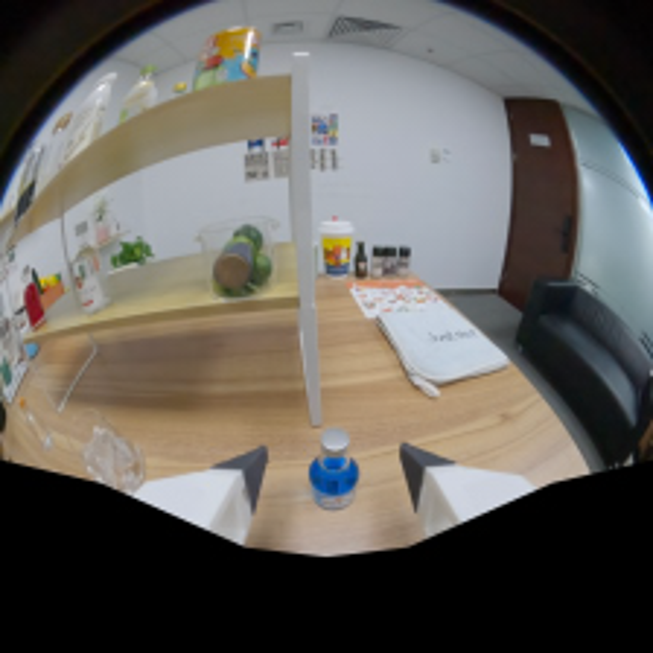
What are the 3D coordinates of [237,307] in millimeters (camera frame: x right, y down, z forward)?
(-68, -16, 187)

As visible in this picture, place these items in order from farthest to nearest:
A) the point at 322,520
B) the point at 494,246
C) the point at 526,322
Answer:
1. the point at 494,246
2. the point at 526,322
3. the point at 322,520

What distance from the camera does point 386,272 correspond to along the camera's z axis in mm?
667

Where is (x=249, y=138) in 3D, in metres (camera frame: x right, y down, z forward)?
(-0.102, -0.250, 0.253)

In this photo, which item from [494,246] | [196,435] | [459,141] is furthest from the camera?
[494,246]

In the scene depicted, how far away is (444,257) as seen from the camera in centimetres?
218.3

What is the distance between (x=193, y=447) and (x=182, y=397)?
0.297ft

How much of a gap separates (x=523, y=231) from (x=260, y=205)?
2.52m

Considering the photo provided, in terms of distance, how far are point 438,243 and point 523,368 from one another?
1342mm

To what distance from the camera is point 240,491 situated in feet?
0.28

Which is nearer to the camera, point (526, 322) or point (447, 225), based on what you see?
point (526, 322)

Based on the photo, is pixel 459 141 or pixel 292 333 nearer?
pixel 292 333

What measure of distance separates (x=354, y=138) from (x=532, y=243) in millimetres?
1943

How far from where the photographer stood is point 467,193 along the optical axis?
186.6 cm

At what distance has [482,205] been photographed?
193.4 cm

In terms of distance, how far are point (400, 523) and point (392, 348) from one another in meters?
0.27

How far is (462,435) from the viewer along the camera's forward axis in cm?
24.7

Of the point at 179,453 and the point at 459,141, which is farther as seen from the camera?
the point at 459,141

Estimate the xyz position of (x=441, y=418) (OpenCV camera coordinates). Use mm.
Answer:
(139, 109, 273)

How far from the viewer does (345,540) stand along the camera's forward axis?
0.520 ft

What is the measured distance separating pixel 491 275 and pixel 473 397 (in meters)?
2.72

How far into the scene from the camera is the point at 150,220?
62.03 inches

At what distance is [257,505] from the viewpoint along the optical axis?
18.7 centimetres
